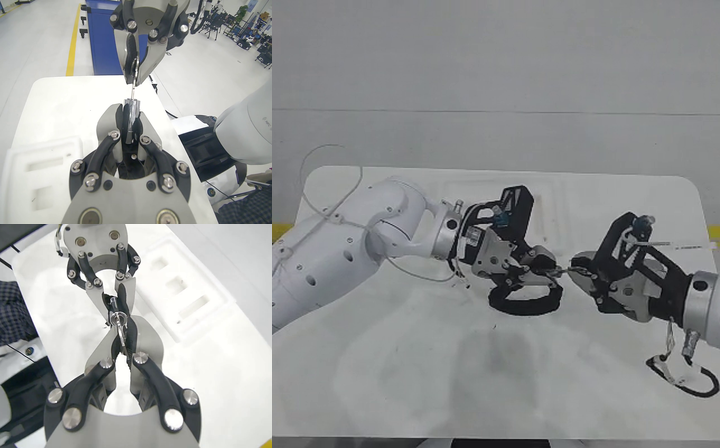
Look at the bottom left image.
which is deeper the white foam tray at column 187, row 294 or the keyhole at column 117, row 317 the white foam tray
Please compute the straight-line distance between the white foam tray at column 187, row 294 and the keyhole at column 117, row 317. No need to be exact. about 327 millimetres
Please tell me whether pixel column 238, row 341 or pixel column 234, row 237 is farther from the camera. pixel column 234, row 237
Depth of pixel column 37, row 238 from the viewer? No need to be exact. about 1151 millimetres
If I'm looking through this camera, how far away is pixel column 61, row 345? No need to be exact. about 427 millimetres
i need the depth for pixel column 262, row 227
No need to be exact. about 1099 millimetres
Quick one: how much further out is pixel column 147, row 294 than pixel column 174, row 389? No need to be exact. about 330 millimetres
